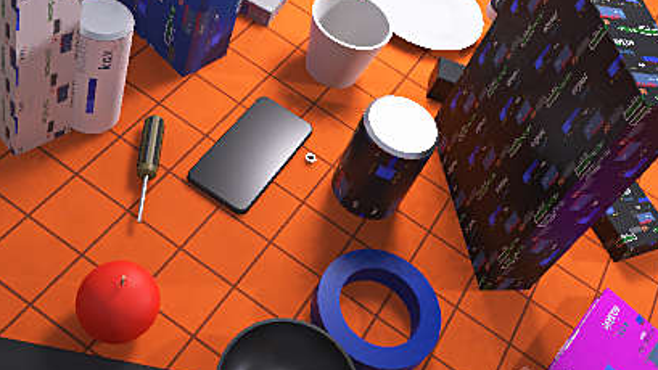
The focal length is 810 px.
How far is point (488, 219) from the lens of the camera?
0.779 meters

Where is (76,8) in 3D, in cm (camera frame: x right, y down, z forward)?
(-19.9, -13.9, 63.2)

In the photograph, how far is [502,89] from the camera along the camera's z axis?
0.756 metres

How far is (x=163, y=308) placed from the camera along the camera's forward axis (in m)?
0.688

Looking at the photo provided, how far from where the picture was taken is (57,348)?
63.3cm

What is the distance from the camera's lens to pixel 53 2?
0.608 meters

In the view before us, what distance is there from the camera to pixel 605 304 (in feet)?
2.629

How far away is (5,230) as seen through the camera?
2.251 ft

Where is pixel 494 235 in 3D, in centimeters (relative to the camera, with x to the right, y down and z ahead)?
(15.7, 4.7, 76.7)

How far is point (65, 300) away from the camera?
2.190 feet

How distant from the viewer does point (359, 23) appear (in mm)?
898
